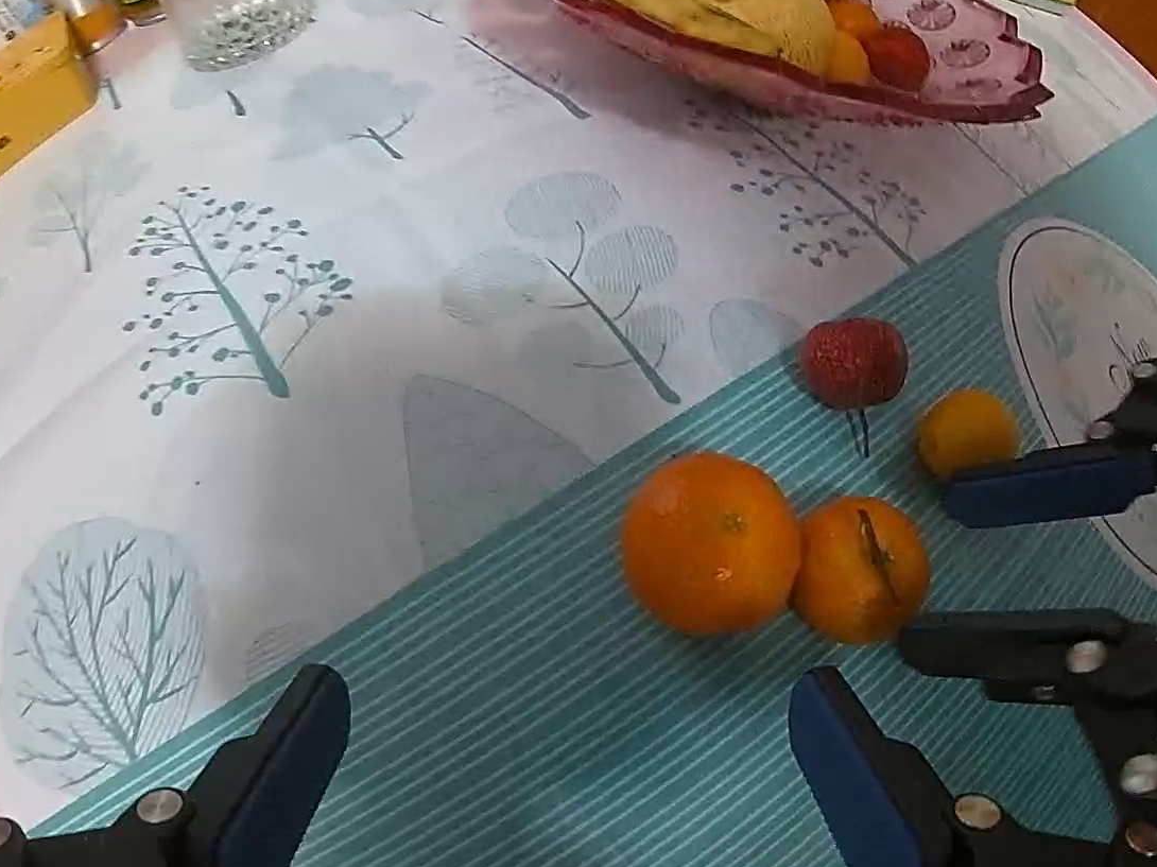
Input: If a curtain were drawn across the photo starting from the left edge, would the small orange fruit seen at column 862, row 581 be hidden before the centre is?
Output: no
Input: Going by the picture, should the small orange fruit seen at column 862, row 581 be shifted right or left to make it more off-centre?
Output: right
